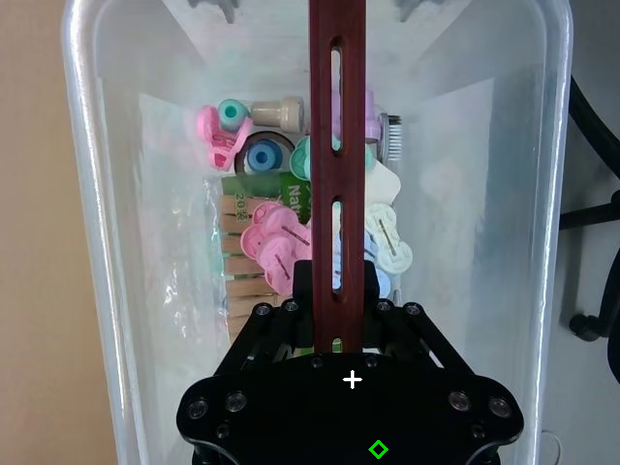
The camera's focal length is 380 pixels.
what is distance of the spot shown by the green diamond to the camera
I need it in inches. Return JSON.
{"result_in": 4}
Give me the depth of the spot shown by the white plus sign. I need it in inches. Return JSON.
{"result_in": 5}
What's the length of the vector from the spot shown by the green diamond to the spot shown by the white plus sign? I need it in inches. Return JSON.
{"result_in": 1}
